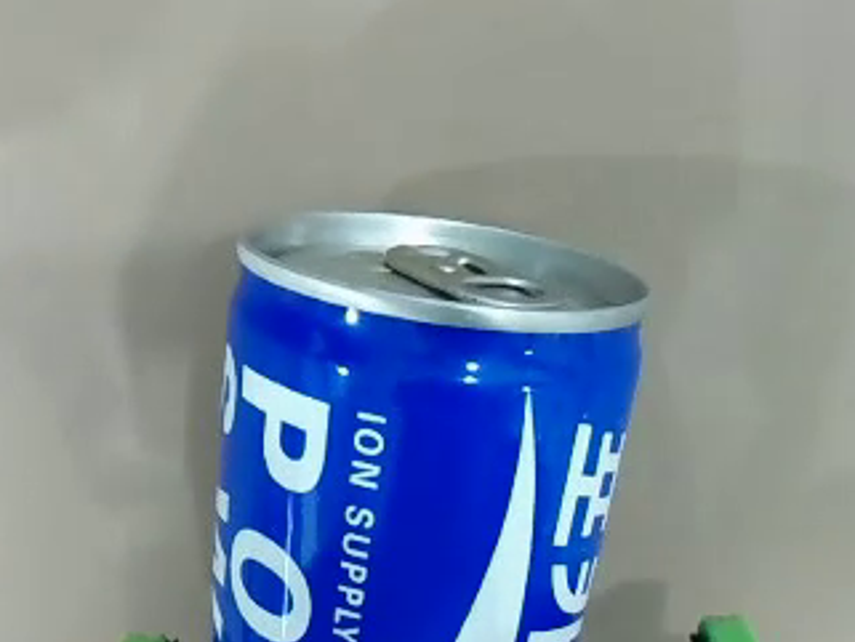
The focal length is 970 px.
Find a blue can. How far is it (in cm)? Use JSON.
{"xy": [430, 374], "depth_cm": 9.8}
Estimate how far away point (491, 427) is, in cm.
10.0
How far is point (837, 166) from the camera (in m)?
0.14
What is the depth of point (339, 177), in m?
0.14
